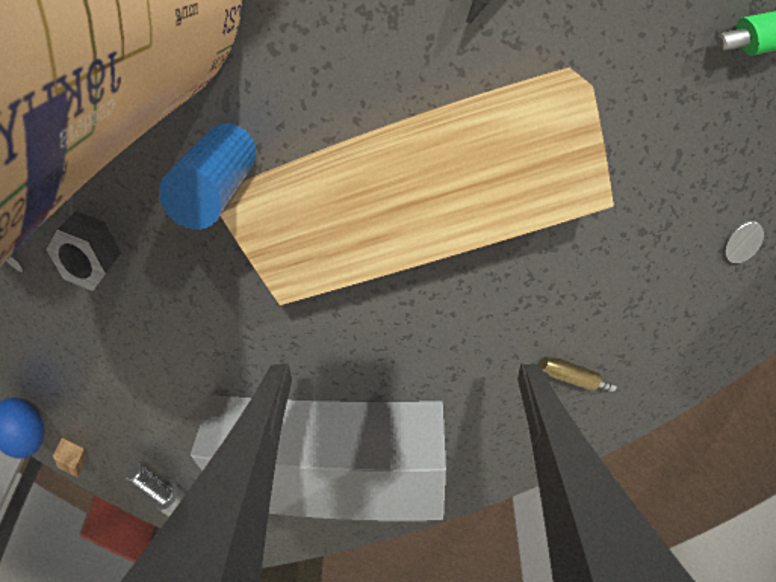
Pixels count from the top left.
Question: Does the cap @ <207, 176> lie left or right of the jaws?
Answer: Left.

Question: left or right of the jaws: the can @ <56, 50>
Answer: Left.

Question: How far to the left or right of where the gripper is pointing is the box @ <347, 457>? (Unit: cm)
Answer: 2.5cm to the left.

Question: For alignment with the coin @ <743, 242>, how much vertical motion in the tool frame does the gripper need? (Unit: cm)
Answer: 2.0cm up.

Question: Calculate the end-effector-frame translation, excluding approach, that aligns the gripper with the nut @ <91, 242>. (Unit: cm)
Answer: 11.5cm to the left, 2.7cm up.

Question: how far ahead along the gripper direction is the cap @ <207, 176>
(Unit: cm)
Answer: ~0.9cm.

Question: What's the distance from the claw tips to the block @ <425, 188>? (Unit: cm)
Answer: ~5.4cm.

